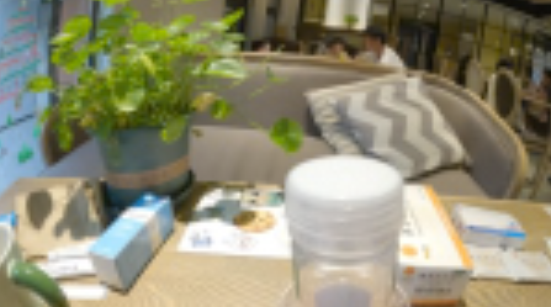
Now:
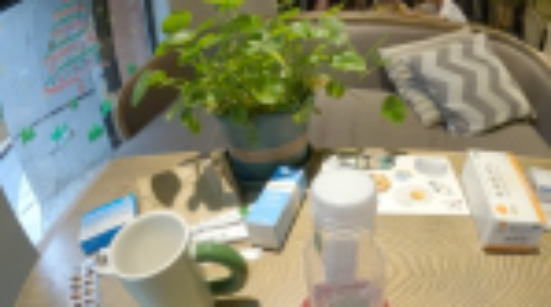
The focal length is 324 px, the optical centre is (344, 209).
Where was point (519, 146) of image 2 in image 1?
[447, 189]
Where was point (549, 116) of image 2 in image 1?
[484, 160]
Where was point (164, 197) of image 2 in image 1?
[36, 219]
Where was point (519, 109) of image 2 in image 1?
[452, 154]
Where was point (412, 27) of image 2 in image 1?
[344, 70]
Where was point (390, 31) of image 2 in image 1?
[320, 73]
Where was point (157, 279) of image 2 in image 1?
out of view
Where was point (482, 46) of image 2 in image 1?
[416, 89]
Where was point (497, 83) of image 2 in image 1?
[429, 127]
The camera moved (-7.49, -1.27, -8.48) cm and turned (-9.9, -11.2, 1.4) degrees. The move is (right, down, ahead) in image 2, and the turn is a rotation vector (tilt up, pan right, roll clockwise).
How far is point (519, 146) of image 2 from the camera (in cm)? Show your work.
In image 1: (447, 189)
Lens distortion: too large to triangulate
Estimated depth ≈ 100.8 cm
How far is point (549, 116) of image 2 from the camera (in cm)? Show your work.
In image 1: (484, 160)
Lens distortion: too large to triangulate
Estimated depth ≈ 103.3 cm
